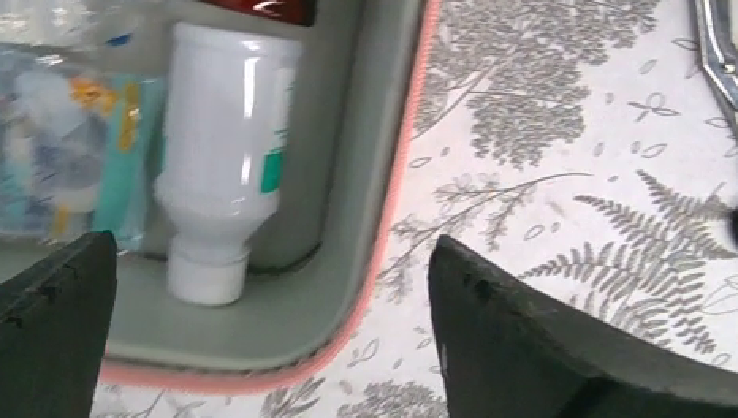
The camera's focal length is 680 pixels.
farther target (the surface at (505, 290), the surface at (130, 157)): The surface at (130, 157).
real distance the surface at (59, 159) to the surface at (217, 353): 4.0 in.
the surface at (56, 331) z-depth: 4.2 in.
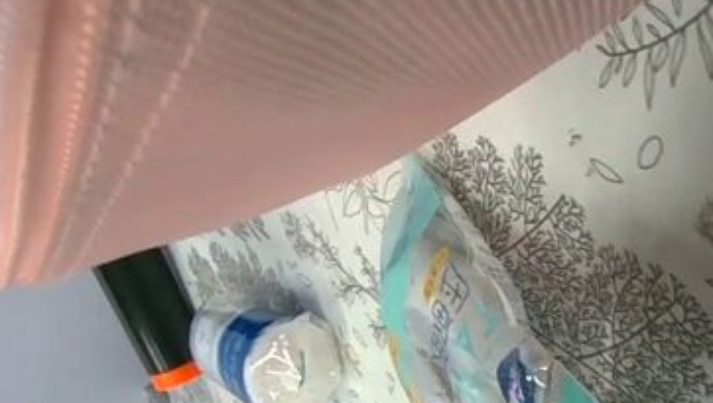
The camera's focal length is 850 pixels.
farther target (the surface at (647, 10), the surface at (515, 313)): The surface at (515, 313).
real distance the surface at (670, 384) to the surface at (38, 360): 26.2 in.
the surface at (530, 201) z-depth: 6.6 in.
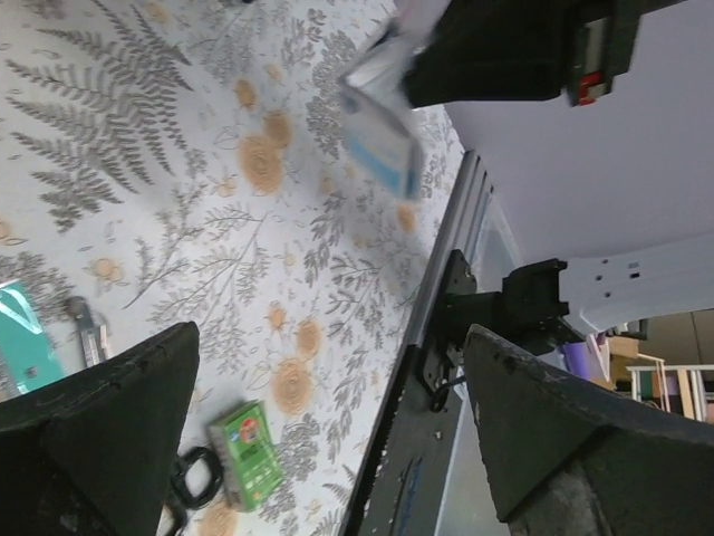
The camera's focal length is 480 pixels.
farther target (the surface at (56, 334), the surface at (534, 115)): The surface at (534, 115).
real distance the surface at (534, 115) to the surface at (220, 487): 25.0 in.
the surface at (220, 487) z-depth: 11.4 in.
